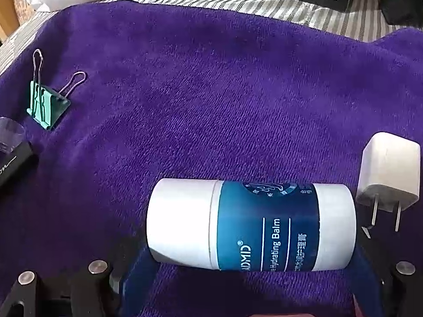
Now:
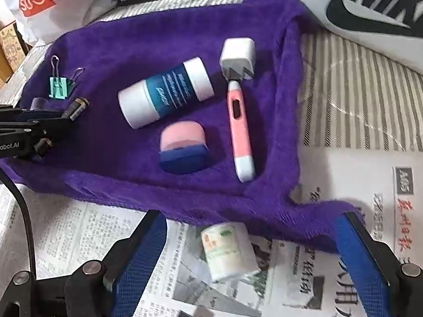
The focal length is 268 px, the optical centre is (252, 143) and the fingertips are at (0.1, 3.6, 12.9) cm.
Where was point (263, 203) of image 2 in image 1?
out of view
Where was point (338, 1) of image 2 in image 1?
out of view
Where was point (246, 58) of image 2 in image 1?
[413, 191]
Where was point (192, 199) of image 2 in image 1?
out of view
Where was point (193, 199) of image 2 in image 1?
out of view
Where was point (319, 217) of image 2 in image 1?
out of view
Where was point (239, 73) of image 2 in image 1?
[385, 204]
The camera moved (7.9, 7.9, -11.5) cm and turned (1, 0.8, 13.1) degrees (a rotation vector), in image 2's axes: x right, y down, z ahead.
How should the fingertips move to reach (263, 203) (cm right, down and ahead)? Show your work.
In image 1: out of view, so can't triangulate
Estimated depth ~ 14.0 cm
Right of the camera = (x - centre x) * depth / focal length = (263 - 252) * 14.0 / 268 = 0.6 cm
Down from the camera = (y - centre y) * depth / focal length = (203 - 143) * 14.0 / 268 = 3.1 cm
Offset = (right, down, depth) - fingertips = (0.6, 3.1, 14.0) - (0.1, 3.6, 12.9) = (0.5, -0.5, 1.1) cm
Between the fingers? maybe
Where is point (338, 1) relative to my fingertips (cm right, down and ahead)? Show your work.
In image 1: out of view, so can't triangulate
Estimated depth ~ 21.6 cm
Right of the camera ~ 8.1 cm
Down from the camera ~ -13.3 cm
Offset = (right, down, depth) - fingertips = (8.1, -13.3, 21.6) - (0.1, 3.6, 12.9) = (8.0, -16.9, 8.7) cm
Between the fingers? no
